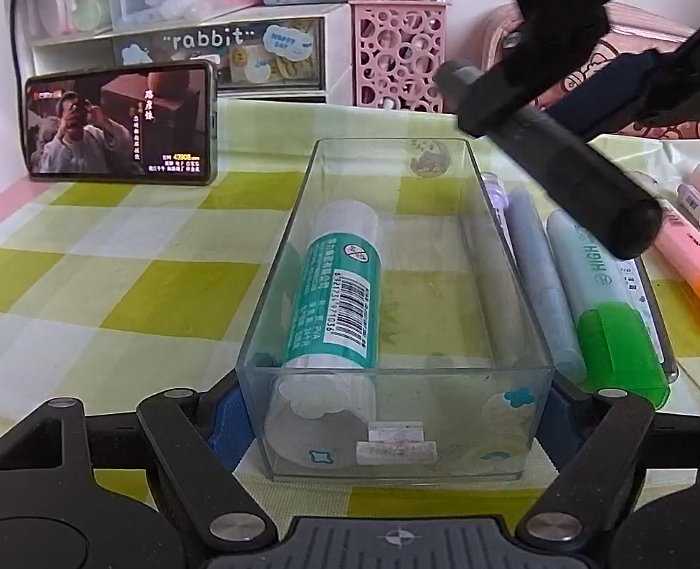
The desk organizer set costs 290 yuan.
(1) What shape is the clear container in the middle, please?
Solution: It is a rectangular box with an open top.
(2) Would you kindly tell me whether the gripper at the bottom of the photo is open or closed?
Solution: Open, around the clear box
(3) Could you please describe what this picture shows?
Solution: A gripper holds a clear plastic box with a white and teal tube inside on a checkered tablecloth, with pens to the right, a phone playing a video behind, and another dark gripper holding a dark cylindrical object above.
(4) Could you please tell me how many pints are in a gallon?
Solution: 8 pints
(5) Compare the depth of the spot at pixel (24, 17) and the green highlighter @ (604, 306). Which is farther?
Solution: The spot at pixel (24, 17).
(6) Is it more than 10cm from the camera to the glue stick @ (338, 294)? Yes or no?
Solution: Yes.
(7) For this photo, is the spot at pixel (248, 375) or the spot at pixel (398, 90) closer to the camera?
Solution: The spot at pixel (248, 375).
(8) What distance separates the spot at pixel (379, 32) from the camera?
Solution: 36.7cm.
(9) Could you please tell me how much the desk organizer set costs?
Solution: 290 yuan
